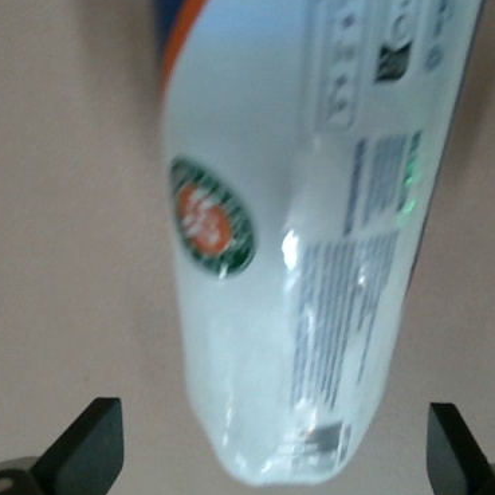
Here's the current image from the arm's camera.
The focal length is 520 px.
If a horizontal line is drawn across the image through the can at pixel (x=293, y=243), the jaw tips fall below it.
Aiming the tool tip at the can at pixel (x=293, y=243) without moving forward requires 0.3 inches right and 2.6 inches up.
